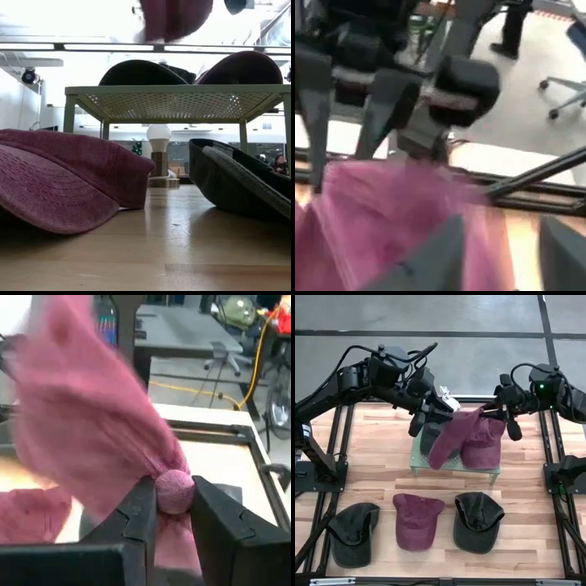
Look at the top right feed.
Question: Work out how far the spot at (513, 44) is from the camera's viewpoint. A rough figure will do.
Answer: 321 centimetres or so.

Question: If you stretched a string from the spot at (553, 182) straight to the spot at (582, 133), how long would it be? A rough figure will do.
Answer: It's about 194 centimetres.

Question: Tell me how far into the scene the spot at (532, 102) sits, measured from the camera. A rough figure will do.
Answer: Looks like 274 centimetres.

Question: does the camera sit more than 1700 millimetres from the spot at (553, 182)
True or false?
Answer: false

